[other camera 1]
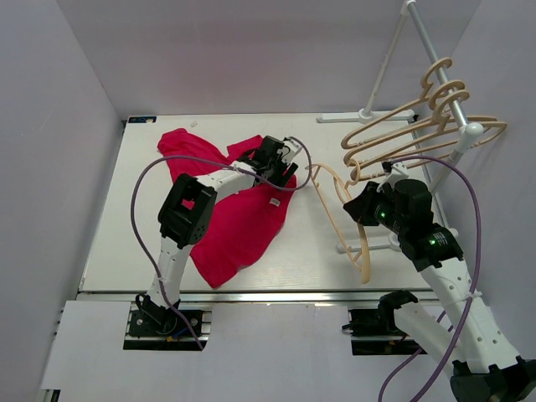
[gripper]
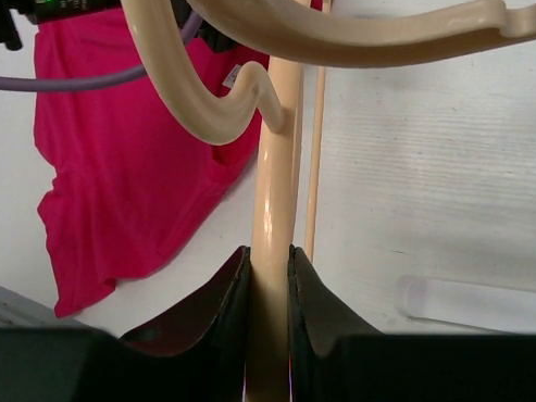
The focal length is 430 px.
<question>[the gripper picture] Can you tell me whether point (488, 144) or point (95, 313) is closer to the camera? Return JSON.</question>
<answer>{"result": "point (488, 144)"}</answer>
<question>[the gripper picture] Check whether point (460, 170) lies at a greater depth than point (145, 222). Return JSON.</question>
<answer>{"result": false}</answer>
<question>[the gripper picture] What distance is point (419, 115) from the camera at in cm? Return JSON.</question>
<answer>{"result_cm": 33.6}</answer>
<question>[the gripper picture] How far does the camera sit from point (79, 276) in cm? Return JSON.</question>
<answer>{"result_cm": 49.0}</answer>
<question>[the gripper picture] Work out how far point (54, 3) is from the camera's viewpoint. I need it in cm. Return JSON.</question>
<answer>{"result_cm": 27.0}</answer>
